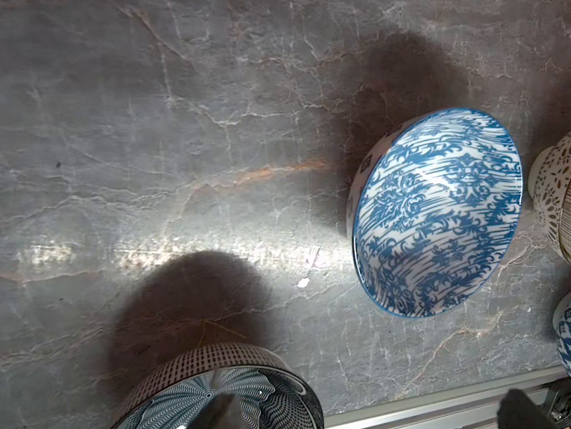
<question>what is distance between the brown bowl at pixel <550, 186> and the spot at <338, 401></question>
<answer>roughly 8.8 inches</answer>
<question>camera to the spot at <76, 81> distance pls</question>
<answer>roughly 7.2 inches</answer>
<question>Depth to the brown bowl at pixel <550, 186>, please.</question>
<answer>roughly 8.7 inches</answer>
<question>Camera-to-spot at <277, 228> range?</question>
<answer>roughly 9.0 inches</answer>
